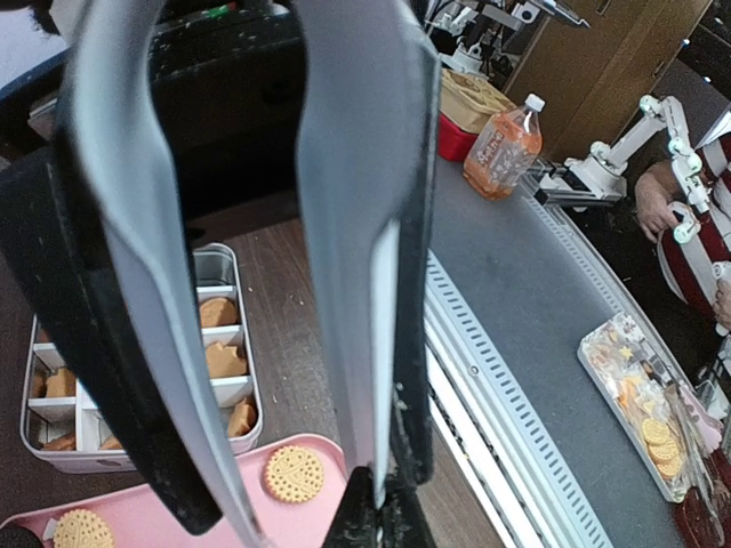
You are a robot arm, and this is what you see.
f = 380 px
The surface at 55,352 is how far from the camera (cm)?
about 22.3 cm
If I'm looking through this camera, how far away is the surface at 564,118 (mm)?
about 2293 mm
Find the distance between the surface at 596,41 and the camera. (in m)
about 1.892 m
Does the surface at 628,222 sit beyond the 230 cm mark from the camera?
no
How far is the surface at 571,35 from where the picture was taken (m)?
about 2.033 m
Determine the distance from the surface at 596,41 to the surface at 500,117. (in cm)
about 222.7 cm
